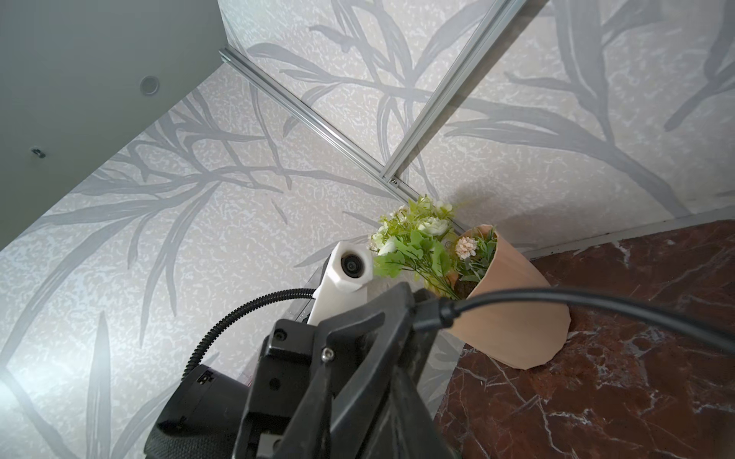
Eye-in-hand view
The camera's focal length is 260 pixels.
1. In the actual world, pixel (461, 442) is how far from pixel (540, 335)?
~242 millimetres
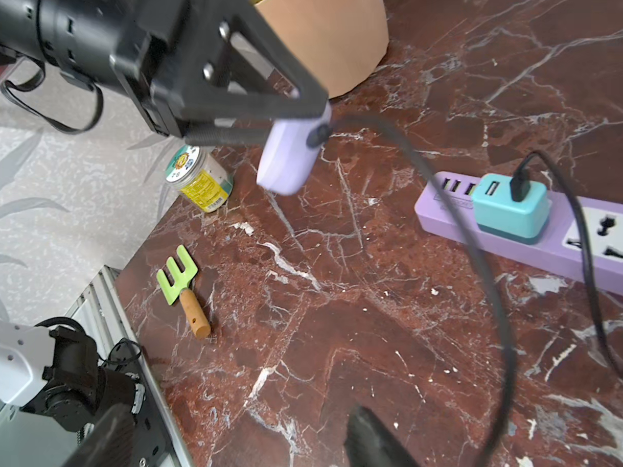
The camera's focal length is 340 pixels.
2. In the actual world, pixel (222, 56) is how far from pixel (536, 295)?
~294 millimetres
